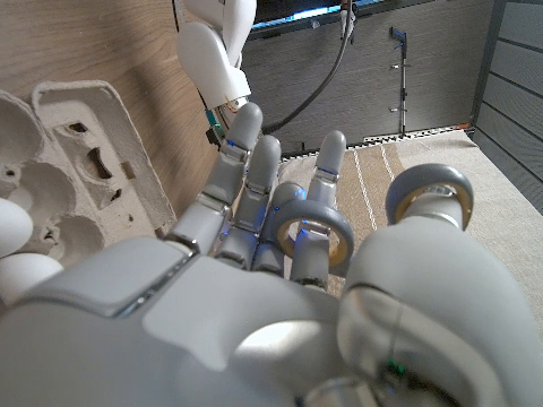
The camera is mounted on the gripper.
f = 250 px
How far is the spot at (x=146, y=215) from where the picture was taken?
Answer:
approximately 15.3 inches
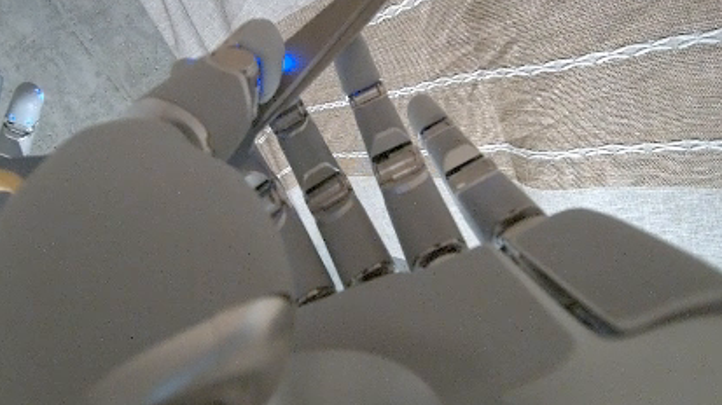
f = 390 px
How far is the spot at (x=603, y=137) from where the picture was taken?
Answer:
approximately 17.8 inches
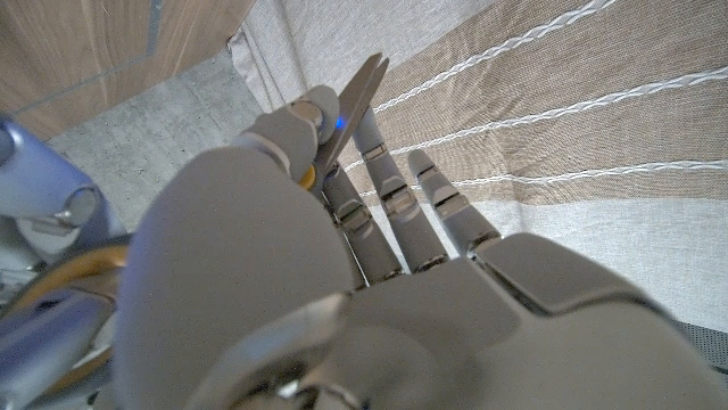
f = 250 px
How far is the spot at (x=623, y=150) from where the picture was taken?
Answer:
approximately 13.9 inches
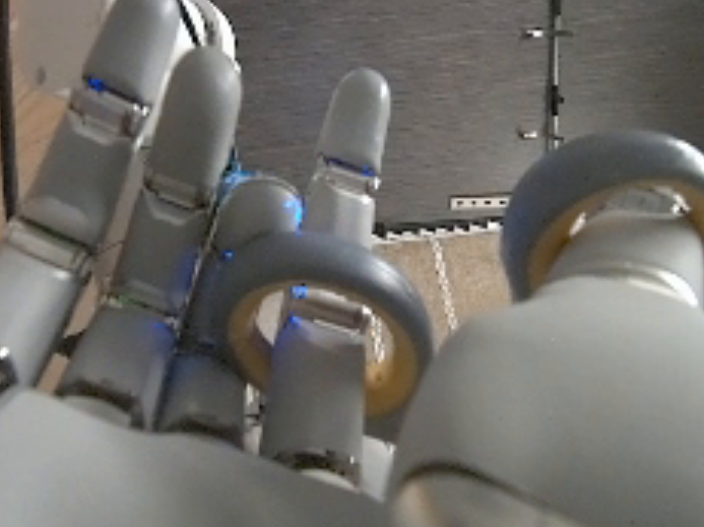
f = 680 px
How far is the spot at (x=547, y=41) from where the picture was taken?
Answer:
approximately 83.7 inches
